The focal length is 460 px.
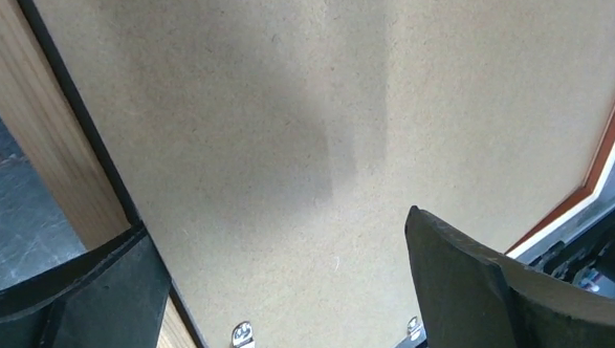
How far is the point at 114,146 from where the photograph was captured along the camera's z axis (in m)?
0.123

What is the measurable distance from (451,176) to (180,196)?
14.7 centimetres

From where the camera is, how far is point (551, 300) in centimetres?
7.9

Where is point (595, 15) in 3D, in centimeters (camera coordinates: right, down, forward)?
(14.7, -8.1, 23.2)

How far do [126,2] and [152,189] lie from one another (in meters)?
0.055

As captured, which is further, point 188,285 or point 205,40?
point 188,285

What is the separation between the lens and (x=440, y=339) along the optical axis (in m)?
0.119

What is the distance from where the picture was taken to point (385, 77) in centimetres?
16.9

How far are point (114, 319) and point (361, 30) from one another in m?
0.113

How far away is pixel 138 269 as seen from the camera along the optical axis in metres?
0.111

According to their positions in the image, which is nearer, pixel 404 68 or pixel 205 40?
pixel 205 40

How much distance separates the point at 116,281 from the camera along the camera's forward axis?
9.8cm

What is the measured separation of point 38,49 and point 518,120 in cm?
22.6

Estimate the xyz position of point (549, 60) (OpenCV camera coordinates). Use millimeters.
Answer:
(122, -58, 230)

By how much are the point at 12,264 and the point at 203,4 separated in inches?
3.95

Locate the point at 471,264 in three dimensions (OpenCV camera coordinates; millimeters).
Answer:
(36, 20, 100)

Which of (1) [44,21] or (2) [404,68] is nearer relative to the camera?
(1) [44,21]

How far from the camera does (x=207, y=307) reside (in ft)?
0.588

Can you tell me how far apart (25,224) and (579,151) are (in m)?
0.332

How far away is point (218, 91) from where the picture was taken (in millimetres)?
133

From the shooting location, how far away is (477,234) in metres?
0.294

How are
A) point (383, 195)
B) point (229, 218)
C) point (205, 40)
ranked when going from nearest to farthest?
point (205, 40), point (229, 218), point (383, 195)

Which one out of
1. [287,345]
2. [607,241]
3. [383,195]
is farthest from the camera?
[607,241]
